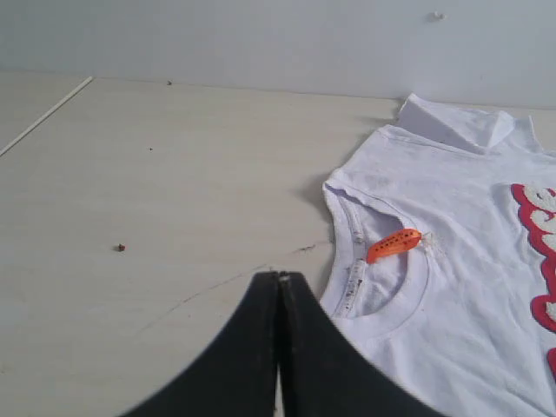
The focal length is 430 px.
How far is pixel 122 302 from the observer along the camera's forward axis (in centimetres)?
32.8

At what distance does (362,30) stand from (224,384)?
2.005 feet

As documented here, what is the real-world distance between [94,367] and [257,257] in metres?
0.147

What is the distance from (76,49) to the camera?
2.196 ft

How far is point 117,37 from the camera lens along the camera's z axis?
650 mm

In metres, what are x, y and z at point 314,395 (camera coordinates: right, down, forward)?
(0.006, 0.030, 0.063)

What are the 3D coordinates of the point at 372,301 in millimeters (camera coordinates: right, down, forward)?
(75, 88, 334)

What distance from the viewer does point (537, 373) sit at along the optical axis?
0.290 metres

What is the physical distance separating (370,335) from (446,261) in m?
0.115

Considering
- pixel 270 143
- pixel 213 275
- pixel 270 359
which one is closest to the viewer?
pixel 270 359

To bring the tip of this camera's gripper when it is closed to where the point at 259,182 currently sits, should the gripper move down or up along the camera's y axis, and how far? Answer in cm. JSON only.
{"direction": "up", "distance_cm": 3.9}

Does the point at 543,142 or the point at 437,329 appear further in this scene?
the point at 543,142

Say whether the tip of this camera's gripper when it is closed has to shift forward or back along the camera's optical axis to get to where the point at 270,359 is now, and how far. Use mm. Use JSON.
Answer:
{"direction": "back", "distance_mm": 43}

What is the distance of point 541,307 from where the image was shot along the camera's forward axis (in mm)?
336

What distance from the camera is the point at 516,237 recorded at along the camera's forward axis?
0.405 meters

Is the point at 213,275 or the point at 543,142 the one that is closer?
the point at 213,275

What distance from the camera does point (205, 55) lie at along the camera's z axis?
654 millimetres

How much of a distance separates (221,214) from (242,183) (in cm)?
5.6

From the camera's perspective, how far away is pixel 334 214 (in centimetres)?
42.1

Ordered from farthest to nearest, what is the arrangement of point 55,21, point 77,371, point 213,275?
point 55,21 > point 213,275 > point 77,371

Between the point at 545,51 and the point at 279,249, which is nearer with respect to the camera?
the point at 279,249

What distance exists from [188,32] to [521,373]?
57.5cm

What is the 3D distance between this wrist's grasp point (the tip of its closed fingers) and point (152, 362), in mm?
206

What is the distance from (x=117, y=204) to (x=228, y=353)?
1.251 feet

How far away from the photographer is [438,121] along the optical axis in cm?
59.9

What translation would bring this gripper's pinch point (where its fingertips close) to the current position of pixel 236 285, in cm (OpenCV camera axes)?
(-3.4, 4.6, 22.5)

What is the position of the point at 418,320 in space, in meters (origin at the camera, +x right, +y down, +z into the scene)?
(0.106, 0.098, 0.322)
